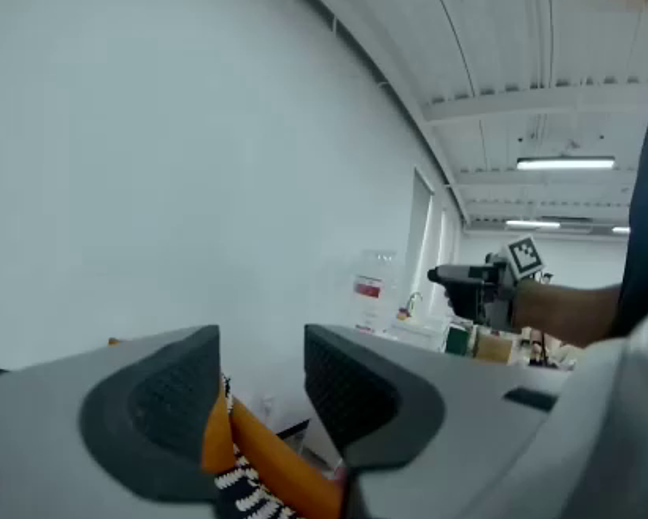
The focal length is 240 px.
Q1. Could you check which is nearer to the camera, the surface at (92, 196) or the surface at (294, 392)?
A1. the surface at (92, 196)

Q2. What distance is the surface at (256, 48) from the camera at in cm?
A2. roughly 77.8 cm

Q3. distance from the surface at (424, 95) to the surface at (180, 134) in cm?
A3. roughly 230.4 cm

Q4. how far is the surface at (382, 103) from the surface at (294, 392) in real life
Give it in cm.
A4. roughly 221.9 cm

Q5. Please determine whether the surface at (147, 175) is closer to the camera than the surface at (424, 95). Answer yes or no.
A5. yes

